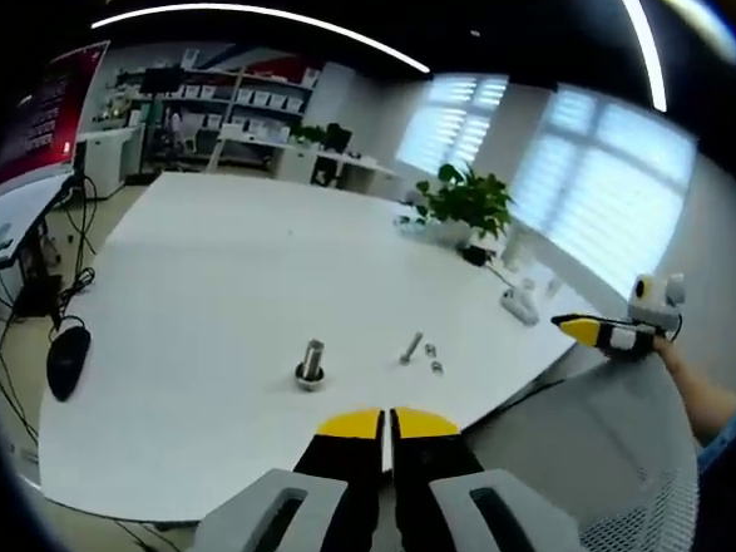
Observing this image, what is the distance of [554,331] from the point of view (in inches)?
29.27

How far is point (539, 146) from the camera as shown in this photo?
233.2 centimetres

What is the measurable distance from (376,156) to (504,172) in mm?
3123

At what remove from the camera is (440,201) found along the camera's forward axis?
1.062 m

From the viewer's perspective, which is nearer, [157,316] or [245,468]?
[245,468]

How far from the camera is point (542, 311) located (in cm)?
85.9

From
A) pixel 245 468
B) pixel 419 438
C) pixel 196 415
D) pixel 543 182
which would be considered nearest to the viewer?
pixel 419 438

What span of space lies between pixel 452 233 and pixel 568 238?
1902 millimetres

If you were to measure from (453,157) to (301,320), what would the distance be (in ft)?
12.870

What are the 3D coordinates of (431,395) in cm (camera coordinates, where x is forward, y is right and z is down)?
(36.2, 9.5, 17.9)

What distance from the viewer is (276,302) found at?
17.10 inches

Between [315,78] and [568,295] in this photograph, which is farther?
[315,78]

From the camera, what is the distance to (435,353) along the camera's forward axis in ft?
1.502

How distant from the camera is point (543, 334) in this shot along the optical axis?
2.266 ft

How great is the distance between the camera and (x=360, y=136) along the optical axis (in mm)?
5642

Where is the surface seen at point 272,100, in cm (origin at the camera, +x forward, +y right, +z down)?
(432.2, -198.0, -358.4)

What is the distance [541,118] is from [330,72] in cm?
443.8

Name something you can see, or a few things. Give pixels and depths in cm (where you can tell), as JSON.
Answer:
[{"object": "potted plant", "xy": [467, 206], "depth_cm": 102.3}, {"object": "loose bolt", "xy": [411, 349], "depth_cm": 39.8}, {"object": "white controller", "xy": [519, 305], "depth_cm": 73.0}, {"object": "black mouse", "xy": [68, 359]}, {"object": "white table", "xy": [216, 286], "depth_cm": 41.3}, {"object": "threaded stud", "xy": [311, 364], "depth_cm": 29.5}]
